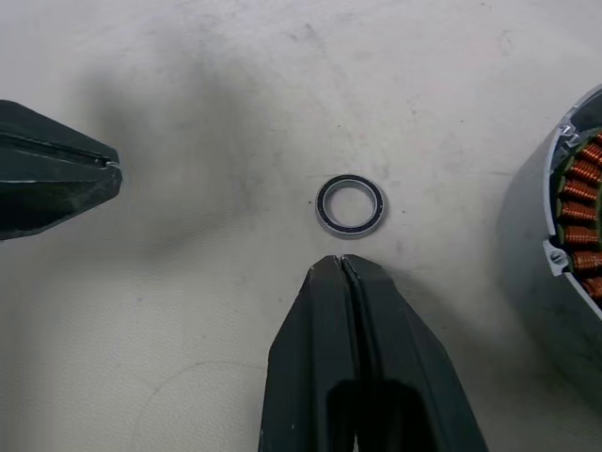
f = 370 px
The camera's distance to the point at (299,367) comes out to 6 cm.
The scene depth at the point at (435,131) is 12 cm.
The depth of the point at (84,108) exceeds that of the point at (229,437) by 5 cm.
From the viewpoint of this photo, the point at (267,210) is 11 cm away.
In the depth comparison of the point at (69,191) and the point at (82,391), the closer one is the point at (69,191).
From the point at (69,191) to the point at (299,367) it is 6 cm.
